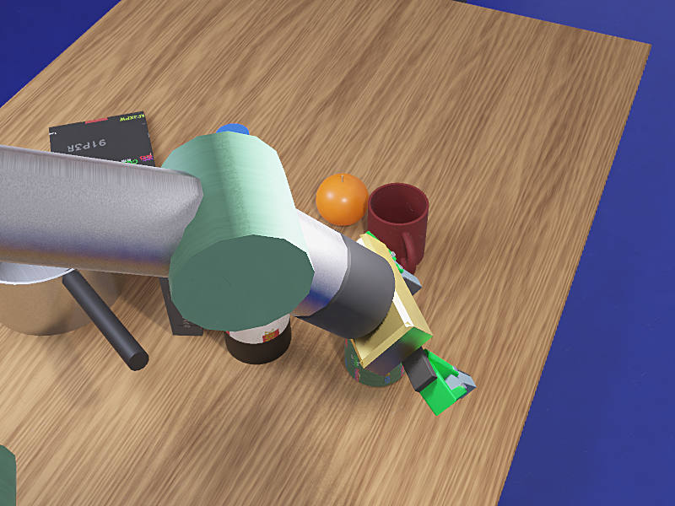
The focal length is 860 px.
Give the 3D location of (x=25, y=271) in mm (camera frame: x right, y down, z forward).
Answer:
(-382, 23, 1048)

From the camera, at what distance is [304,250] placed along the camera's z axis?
1.525 ft

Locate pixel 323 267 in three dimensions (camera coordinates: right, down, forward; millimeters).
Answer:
(-8, 9, 515)

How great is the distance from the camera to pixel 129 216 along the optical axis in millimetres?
449

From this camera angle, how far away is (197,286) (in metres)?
0.47

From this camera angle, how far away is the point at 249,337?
3.018 ft

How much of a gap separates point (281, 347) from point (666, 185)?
5.745 feet

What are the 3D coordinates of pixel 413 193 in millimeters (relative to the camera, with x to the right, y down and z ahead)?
(92, -72, 1036)

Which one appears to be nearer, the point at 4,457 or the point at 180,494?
the point at 4,457

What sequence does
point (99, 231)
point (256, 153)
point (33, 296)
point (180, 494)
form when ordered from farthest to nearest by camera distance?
point (33, 296) → point (180, 494) → point (256, 153) → point (99, 231)

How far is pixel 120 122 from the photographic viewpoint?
1223mm

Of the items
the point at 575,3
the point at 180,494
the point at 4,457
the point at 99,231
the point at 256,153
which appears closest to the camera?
the point at 99,231

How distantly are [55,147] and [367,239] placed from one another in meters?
0.73

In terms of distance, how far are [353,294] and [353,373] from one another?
40.8 centimetres

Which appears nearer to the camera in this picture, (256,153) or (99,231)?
(99,231)

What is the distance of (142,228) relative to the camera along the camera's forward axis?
0.45 metres

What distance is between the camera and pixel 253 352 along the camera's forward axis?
939 mm

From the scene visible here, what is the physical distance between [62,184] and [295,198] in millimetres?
704

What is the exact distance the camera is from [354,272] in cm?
53.4

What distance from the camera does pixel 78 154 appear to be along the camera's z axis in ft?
3.86

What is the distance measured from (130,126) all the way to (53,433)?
1.596ft

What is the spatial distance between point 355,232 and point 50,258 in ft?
2.19

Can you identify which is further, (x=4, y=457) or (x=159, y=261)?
(x=4, y=457)
